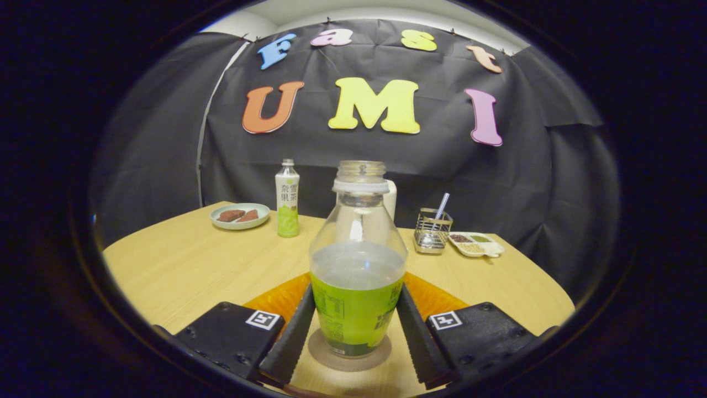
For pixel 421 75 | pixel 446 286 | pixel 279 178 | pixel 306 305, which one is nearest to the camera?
pixel 306 305

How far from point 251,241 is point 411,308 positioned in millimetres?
425

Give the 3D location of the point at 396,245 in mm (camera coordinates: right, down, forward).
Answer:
(22, 28, 100)

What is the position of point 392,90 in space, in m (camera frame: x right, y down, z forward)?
(0.137, -0.511, 0.560)

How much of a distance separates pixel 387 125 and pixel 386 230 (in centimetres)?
60.0

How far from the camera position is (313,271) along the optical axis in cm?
9.8

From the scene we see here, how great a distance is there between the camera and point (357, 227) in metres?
0.097

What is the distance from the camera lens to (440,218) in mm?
448

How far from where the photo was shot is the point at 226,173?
673 millimetres

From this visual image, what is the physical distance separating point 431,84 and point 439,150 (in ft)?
1.155

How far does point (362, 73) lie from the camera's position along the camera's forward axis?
55.9 cm

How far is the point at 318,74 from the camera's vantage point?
0.572 m

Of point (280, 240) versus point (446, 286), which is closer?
point (446, 286)

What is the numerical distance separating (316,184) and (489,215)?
0.715 m

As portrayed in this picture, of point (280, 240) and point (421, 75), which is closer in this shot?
point (280, 240)

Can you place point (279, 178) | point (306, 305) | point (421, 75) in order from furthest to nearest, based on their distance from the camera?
point (421, 75) → point (279, 178) → point (306, 305)

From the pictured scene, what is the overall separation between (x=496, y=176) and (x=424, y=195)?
343 millimetres

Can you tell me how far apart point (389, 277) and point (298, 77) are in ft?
2.974

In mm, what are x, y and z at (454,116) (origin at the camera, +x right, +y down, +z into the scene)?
(376, -386, 539)

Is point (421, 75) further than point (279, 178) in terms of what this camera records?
Yes

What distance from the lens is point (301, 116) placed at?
1.994 ft

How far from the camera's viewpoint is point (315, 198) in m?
0.652

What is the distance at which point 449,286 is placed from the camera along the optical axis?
10.63 inches
